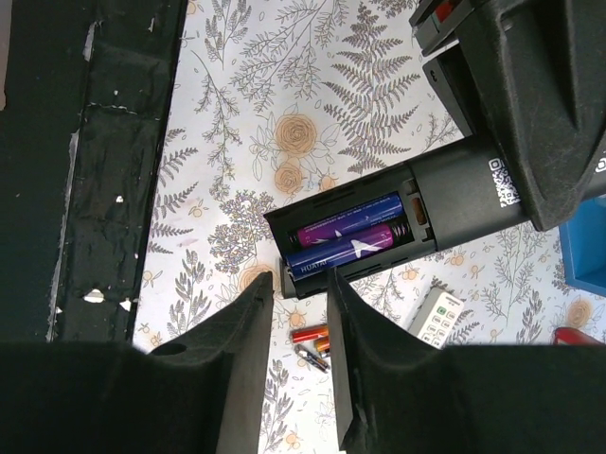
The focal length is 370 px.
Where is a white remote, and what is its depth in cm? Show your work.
Pixel: (432, 325)
Opposite edges: (421, 308), (453, 326)
Size in the image = sqrt((453 - 421)**2 + (326 - 308)**2) = 37 px
True size ~ 3.9 cm
Depth = focal length * true size / size in the image = 370 * 3.9 / 37 = 39.0 cm
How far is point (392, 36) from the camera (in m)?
0.357
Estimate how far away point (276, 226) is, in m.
0.150
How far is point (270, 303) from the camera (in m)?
0.129
